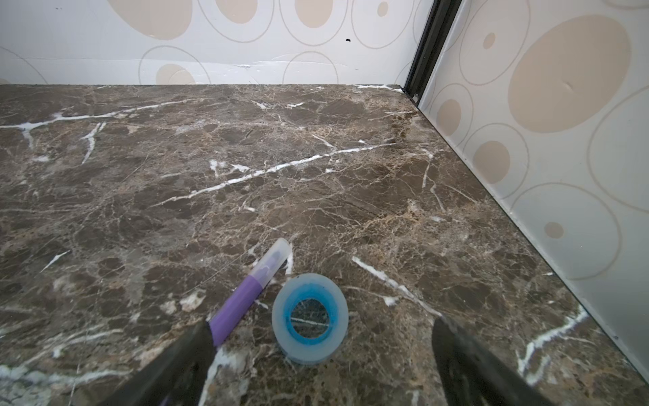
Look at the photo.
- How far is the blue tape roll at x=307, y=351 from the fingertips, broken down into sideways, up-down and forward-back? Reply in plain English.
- 1.0 centimeters to the left, 4.7 centimeters down and 2.1 centimeters forward in the hand's frame.
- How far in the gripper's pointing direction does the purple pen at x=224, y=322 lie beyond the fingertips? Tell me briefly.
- 3.4 centimeters forward.
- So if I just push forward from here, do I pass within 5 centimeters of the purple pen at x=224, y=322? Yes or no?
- No.
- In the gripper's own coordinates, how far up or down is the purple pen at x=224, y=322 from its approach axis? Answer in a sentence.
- For the arm to point straight at the purple pen at x=224, y=322, its up/down shift in gripper coordinates is 4.0 centimeters down.
